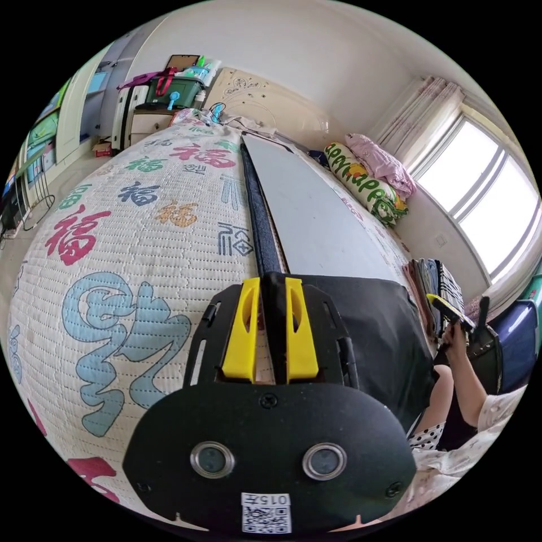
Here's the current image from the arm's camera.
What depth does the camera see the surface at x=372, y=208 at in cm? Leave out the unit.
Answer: 159.6
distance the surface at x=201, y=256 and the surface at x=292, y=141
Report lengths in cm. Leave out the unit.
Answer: 293.7
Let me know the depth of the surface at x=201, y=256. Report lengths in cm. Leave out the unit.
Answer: 29.3
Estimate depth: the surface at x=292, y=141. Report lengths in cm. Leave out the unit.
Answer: 210.6
